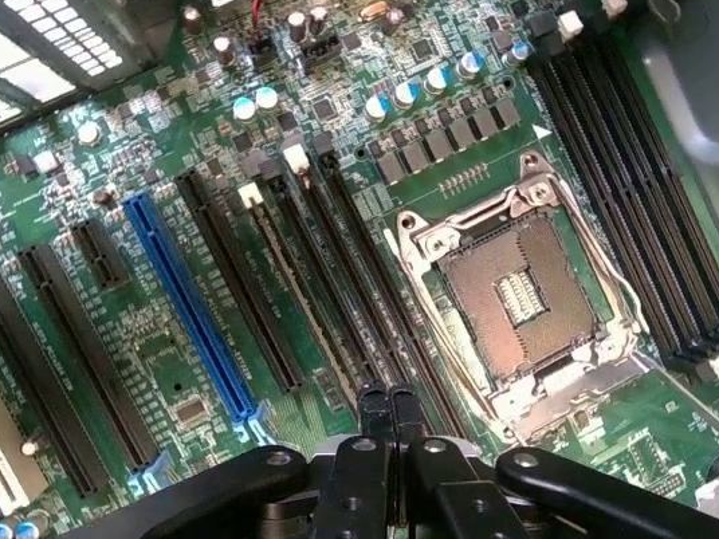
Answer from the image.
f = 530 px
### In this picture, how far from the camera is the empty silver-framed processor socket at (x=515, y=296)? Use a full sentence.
The distance between the lens and the empty silver-framed processor socket at (x=515, y=296) is 21.4 cm.

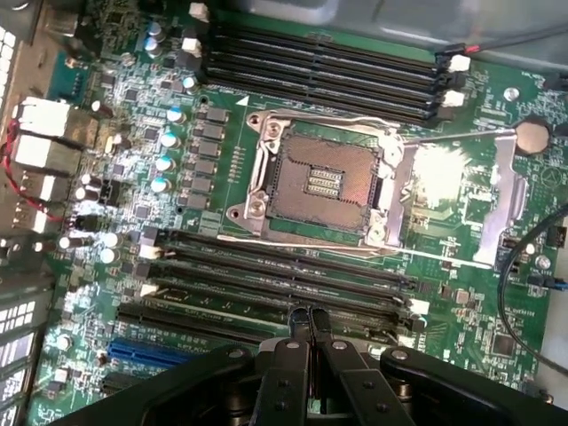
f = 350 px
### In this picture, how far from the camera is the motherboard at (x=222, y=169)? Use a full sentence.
The distance between the lens and the motherboard at (x=222, y=169) is 20.4 cm.

